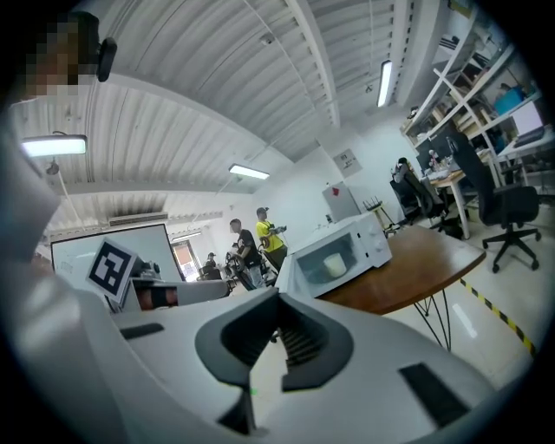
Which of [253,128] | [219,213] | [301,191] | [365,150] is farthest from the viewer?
[219,213]

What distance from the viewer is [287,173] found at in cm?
364.9

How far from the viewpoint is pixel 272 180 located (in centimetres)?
388.6

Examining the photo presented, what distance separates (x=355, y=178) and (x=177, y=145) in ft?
11.46

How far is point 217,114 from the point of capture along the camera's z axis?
4.271 feet

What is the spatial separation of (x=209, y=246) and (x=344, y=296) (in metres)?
5.58

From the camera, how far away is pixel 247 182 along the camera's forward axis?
3.88m

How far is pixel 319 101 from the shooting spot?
6.157 feet

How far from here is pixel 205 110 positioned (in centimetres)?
116.4

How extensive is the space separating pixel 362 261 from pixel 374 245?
0.10 meters

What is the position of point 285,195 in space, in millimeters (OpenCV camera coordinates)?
(268, -718, 3732)

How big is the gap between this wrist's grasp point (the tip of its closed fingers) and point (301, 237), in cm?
357.6

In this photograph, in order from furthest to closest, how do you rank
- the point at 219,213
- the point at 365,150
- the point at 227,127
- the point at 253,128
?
the point at 219,213
the point at 365,150
the point at 253,128
the point at 227,127

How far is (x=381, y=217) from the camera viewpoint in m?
2.44

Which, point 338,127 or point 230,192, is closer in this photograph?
point 338,127

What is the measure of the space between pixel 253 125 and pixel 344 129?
2.29 metres

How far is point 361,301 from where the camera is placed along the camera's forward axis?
1.240 ft

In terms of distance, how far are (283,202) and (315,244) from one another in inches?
129.77

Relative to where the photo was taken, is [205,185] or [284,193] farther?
[284,193]

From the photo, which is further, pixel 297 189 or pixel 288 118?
pixel 297 189

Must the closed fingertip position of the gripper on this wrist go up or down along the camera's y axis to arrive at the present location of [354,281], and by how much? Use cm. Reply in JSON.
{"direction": "down", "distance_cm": 22.8}

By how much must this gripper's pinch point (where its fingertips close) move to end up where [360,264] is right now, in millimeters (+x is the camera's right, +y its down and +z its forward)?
(411, 158, 445)

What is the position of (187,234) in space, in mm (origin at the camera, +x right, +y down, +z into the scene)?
(-3573, 573, 4689)

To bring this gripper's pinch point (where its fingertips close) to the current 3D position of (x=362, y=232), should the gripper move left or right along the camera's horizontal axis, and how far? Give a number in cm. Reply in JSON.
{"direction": "right", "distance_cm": 38.6}

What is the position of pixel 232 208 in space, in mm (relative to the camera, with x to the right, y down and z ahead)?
(-1617, -439, 4716)

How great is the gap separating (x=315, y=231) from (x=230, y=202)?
3179mm

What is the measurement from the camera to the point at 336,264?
542 mm
